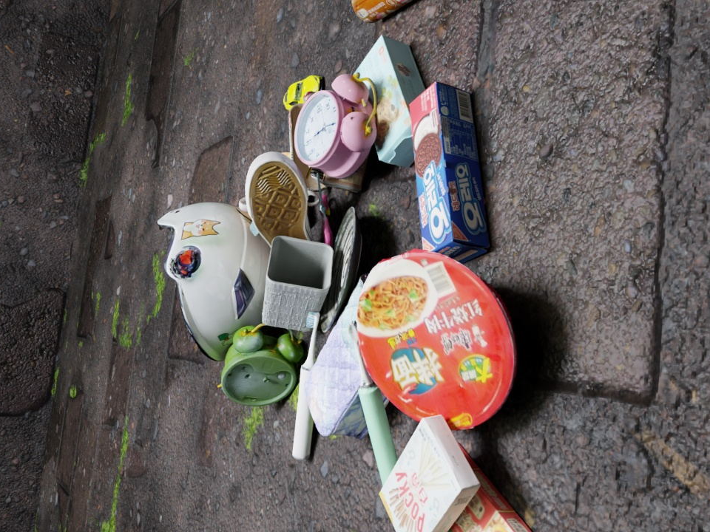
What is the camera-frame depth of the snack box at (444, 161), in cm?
79.2
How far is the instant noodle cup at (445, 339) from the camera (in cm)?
71.7
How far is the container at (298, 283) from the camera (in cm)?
99.5
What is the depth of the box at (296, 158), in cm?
108.1
